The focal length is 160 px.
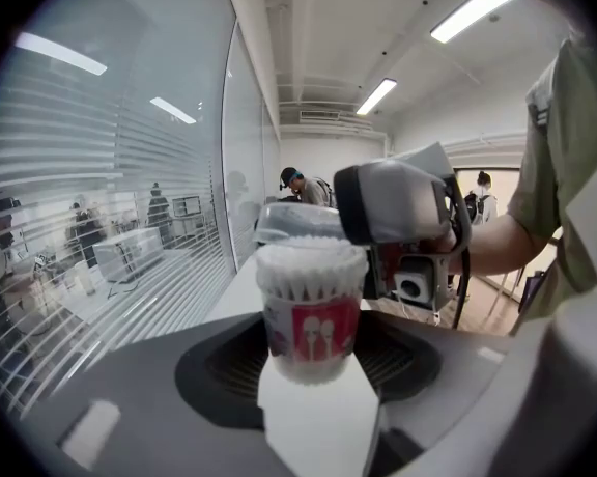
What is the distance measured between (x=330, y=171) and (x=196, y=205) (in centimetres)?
420.2

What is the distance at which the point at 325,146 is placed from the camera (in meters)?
3.96

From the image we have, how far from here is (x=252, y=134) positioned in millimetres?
1224

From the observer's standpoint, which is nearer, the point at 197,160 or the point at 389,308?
the point at 197,160

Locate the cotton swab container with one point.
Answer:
(308,332)

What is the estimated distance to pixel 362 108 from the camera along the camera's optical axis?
7.718 feet

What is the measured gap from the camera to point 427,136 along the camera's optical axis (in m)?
2.49

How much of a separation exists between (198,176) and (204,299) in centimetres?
47.5

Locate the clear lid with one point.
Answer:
(288,223)

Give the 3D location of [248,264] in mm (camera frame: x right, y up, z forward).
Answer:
(-305, -160, 920)

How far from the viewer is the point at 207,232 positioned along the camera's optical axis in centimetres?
61.2

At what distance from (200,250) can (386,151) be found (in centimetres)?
482.3

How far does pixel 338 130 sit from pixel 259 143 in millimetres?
3045

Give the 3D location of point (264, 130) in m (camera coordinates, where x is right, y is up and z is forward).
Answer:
(-0.454, 1.431, 1.806)

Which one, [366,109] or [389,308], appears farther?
[366,109]

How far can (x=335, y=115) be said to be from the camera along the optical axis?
10.019 feet

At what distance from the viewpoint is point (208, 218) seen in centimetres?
62.0

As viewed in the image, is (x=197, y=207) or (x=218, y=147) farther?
(x=218, y=147)

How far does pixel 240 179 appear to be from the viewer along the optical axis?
0.98 metres
